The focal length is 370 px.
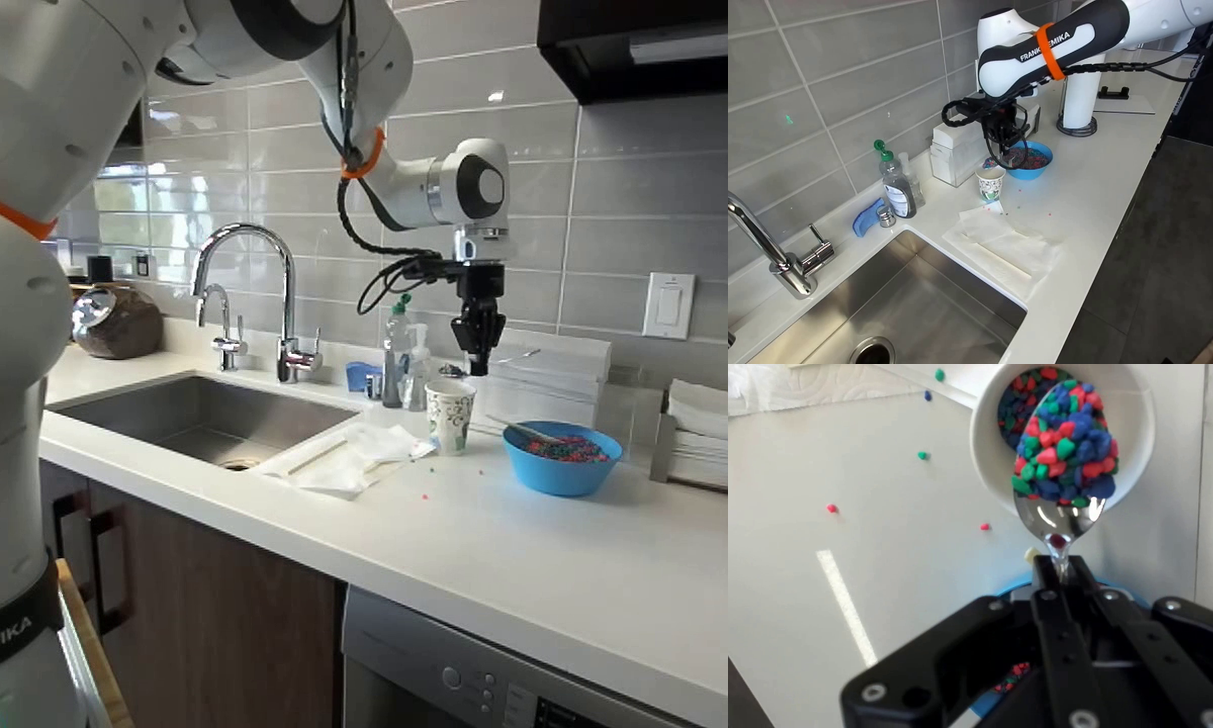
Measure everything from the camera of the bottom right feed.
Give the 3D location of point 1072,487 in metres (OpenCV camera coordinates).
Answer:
(0.042, -0.024, 0.149)

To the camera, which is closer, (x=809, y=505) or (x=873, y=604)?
(x=809, y=505)

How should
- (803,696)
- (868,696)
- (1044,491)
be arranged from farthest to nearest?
1. (803,696)
2. (1044,491)
3. (868,696)

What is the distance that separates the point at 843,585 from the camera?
0.36m

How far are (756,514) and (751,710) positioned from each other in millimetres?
2031

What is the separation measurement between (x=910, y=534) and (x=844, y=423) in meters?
0.10

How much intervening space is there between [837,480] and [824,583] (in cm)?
10.3

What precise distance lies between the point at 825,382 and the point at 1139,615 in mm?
273

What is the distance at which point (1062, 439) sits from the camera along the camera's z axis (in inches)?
5.50

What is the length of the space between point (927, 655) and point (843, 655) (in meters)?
0.33

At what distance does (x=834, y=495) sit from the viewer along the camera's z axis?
1.046 ft

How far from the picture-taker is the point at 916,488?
0.31 metres

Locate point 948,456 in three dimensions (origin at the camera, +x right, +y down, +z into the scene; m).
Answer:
(-0.018, -0.071, 0.298)

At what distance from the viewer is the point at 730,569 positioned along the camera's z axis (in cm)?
36.0

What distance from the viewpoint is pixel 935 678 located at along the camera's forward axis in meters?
0.09

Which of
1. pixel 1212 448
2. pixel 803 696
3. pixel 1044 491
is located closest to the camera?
pixel 1044 491

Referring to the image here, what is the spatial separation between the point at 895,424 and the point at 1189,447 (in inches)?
9.03

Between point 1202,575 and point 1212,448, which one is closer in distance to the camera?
point 1212,448

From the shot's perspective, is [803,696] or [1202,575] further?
[803,696]

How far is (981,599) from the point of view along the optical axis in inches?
4.82

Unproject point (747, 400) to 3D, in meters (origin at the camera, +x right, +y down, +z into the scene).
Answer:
(-0.170, -0.111, 0.294)

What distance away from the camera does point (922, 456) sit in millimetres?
296

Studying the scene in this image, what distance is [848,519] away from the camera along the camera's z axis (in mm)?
327
